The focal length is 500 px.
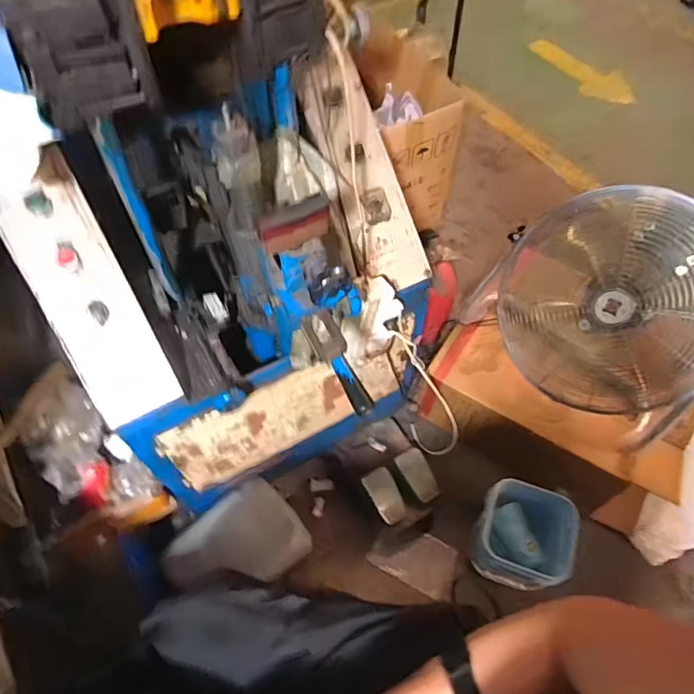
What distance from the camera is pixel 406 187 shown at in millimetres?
1314

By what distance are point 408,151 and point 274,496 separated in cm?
89.4

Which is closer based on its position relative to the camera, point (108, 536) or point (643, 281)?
point (108, 536)

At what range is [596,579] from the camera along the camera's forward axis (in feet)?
4.32

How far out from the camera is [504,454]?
140.2 cm

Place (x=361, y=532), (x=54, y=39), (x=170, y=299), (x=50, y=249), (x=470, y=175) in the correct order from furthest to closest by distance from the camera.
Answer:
(x=470, y=175), (x=361, y=532), (x=170, y=299), (x=50, y=249), (x=54, y=39)

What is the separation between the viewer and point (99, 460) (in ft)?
3.34

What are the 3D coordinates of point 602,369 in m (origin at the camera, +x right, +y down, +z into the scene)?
(0.702, 0.063, 1.373)

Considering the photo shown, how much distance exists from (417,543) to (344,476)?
0.27m

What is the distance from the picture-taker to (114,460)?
1054 mm

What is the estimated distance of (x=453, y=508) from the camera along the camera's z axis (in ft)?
4.76

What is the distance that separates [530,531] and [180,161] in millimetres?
1187

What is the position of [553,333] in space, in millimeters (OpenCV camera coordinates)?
(562, -35, 1364)

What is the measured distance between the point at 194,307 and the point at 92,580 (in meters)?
0.61

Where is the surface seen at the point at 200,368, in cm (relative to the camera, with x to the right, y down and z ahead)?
(-27.1, 4.0, 93.8)

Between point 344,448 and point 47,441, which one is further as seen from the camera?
point 344,448

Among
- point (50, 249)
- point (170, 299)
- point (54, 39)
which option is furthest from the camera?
point (170, 299)

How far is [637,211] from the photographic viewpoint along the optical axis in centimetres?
113.9

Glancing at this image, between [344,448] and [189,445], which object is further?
[344,448]

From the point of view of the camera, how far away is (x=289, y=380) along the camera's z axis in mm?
985

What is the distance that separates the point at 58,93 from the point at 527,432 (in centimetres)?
123.7

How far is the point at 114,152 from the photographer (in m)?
0.72

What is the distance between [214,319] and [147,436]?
250mm
